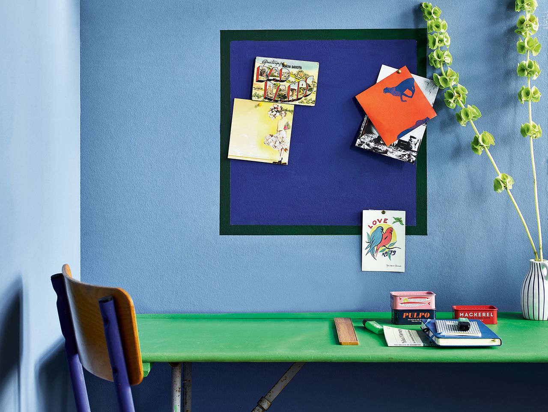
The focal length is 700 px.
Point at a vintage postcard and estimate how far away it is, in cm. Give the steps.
Location: (406, 141)
Endpoints: (383, 154), (422, 77)
Apparent size = √((422 − 383)² + (154 − 77)²) = 86 px
Actual size ≈ 20.4 cm
Distance = focal length × actual size ÷ apparent size = 700 × 20.4 ÷ 86 = 166.0 cm
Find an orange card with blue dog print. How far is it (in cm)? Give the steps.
Location: (396, 106)
Endpoints: (356, 96), (435, 115)
Apparent size = √((435 − 356)² + (115 − 96)²) = 81 px
Actual size ≈ 19.2 cm
Distance = focal length × actual size ÷ apparent size = 700 × 19.2 ÷ 81 = 165.9 cm
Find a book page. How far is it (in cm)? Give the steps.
Location: (405, 337)
Endpoints: (384, 334), (435, 344)
Apparent size = √((435 − 384)² + (344 − 334)²) = 52 px
Actual size ≈ 10.8 cm
Distance = focal length × actual size ÷ apparent size = 700 × 10.8 ÷ 52 = 145.4 cm
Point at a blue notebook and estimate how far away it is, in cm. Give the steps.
Location: (462, 339)
Endpoints: (422, 330), (501, 340)
Apparent size = √((501 − 422)² + (340 − 330)²) = 80 px
Actual size ≈ 15.9 cm
Distance = focal length × actual size ÷ apparent size = 700 × 15.9 ÷ 80 = 139.1 cm
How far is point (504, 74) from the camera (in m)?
1.65
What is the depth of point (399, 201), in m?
1.65
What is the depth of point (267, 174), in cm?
165.3
